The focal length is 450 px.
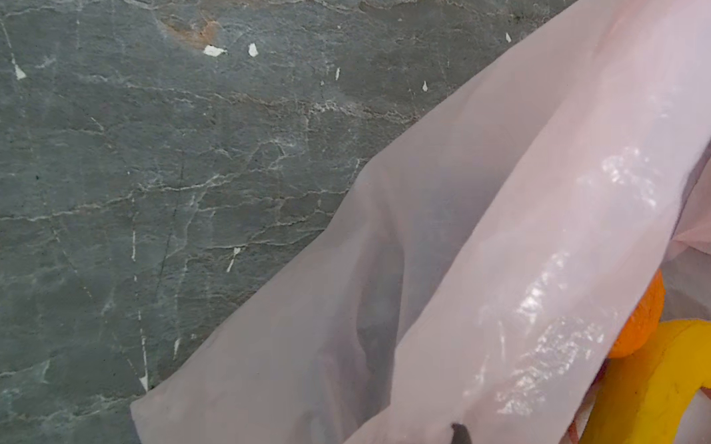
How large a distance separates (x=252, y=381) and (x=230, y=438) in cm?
1.7

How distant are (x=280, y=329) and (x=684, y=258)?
0.677 feet

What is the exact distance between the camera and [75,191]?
0.165 m

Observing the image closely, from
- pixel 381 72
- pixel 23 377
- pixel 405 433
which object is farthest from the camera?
pixel 381 72

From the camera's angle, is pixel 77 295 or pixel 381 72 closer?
pixel 77 295

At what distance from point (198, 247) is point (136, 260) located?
0.018 meters

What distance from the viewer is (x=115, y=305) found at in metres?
0.160

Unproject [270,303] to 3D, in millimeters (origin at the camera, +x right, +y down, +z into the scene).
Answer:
(-28, 26, 167)

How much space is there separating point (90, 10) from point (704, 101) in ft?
0.640

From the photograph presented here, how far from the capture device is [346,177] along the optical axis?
0.604 feet

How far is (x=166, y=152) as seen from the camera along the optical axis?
173 mm

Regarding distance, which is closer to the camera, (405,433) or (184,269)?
(405,433)

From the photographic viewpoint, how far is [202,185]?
6.81 inches

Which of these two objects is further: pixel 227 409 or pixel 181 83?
pixel 181 83

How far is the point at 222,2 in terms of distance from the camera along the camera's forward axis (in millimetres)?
188

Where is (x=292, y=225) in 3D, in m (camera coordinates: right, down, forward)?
(-0.021, 0.001, 0.176)

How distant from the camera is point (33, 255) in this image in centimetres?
15.9

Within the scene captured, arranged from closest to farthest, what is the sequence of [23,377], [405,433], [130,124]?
1. [405,433]
2. [23,377]
3. [130,124]

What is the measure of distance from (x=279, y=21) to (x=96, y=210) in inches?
3.71

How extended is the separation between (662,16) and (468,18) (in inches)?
6.00

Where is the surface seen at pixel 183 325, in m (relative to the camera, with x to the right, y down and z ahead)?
(-0.054, 0.032, 0.163)

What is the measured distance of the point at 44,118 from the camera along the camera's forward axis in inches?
6.61

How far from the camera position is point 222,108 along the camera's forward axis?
180 millimetres
